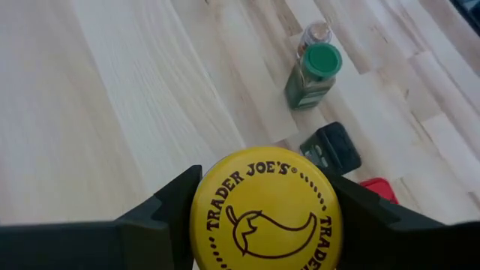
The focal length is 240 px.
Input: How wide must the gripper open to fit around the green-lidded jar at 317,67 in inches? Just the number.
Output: 2.0
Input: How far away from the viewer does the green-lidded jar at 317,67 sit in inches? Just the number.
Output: 10.8
